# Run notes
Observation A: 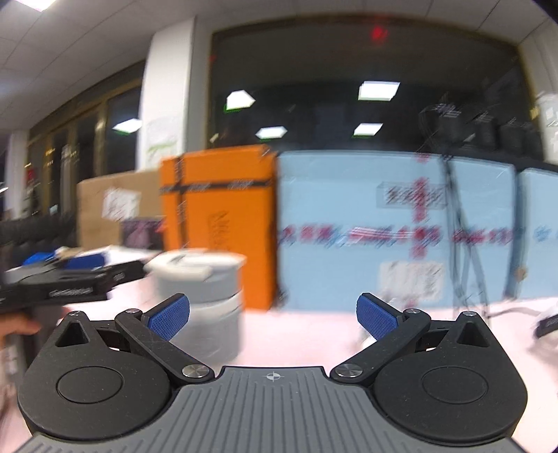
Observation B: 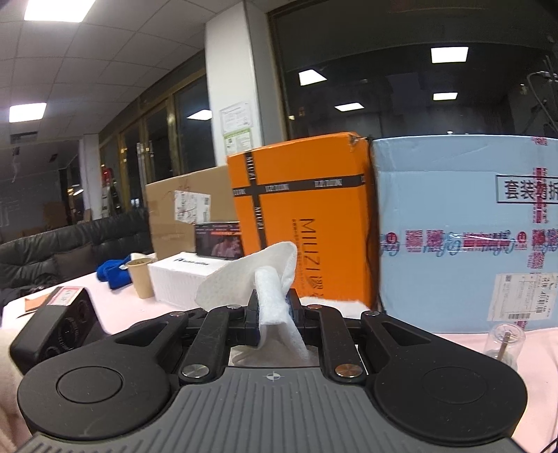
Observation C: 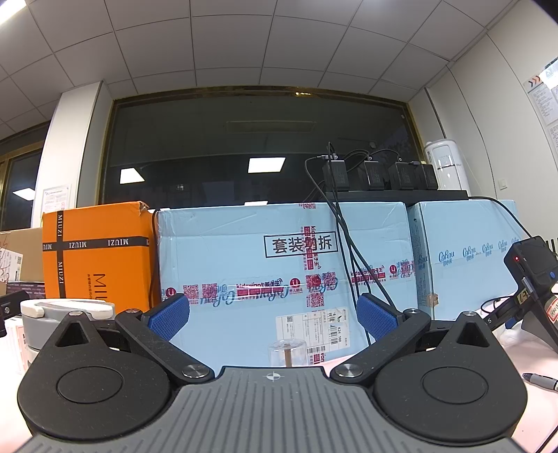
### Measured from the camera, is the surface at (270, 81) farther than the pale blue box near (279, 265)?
Yes

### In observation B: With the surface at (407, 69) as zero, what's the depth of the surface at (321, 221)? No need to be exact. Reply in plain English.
Estimated -1.82 m.

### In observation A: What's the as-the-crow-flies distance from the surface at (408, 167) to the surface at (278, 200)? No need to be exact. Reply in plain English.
They're about 0.23 m apart.

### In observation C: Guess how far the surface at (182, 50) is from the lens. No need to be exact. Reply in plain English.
It's about 1.65 m away.

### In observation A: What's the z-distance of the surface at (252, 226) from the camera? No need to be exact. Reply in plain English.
Close to 0.43 m.

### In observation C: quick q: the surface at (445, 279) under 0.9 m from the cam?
Yes

